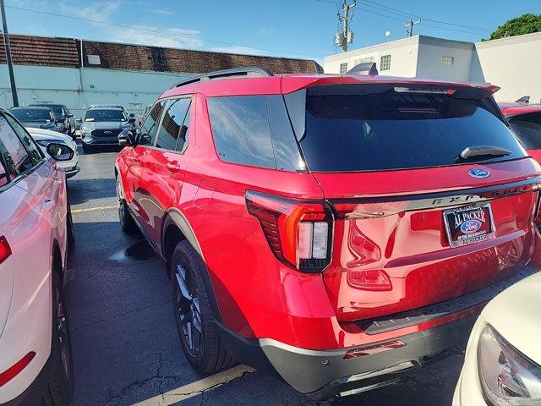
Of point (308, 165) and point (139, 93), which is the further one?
point (139, 93)

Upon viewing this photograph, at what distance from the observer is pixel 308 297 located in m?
1.61

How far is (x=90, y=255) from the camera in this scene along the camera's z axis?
182 inches

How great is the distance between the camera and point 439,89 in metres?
2.14

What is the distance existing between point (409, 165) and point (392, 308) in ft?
2.20

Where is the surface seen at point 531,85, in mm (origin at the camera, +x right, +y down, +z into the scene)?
(15411, -6969, 22750)

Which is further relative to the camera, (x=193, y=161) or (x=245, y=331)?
(x=193, y=161)

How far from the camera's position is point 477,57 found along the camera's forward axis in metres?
25.8

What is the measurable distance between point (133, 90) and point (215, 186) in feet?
107

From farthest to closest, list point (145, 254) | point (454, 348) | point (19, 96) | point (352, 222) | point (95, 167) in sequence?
point (19, 96) → point (95, 167) → point (145, 254) → point (454, 348) → point (352, 222)

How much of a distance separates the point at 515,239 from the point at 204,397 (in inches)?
79.1

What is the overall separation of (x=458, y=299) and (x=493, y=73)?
2806cm

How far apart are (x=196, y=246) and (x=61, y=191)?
2.15 meters

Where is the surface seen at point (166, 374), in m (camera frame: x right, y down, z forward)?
(-0.68, 1.13, 2.54)

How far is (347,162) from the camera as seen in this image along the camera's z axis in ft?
5.68

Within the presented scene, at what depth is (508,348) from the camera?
49.1 inches

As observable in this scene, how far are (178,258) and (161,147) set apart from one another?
3.63 feet

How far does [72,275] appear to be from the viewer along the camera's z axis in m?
3.97

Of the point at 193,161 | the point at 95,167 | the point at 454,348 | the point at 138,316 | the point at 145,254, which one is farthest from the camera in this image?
the point at 95,167

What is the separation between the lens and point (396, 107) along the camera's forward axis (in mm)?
2018

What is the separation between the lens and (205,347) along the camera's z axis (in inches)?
90.0

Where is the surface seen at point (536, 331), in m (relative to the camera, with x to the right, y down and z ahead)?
(0.82, 0.40, 1.19)

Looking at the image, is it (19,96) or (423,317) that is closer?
(423,317)
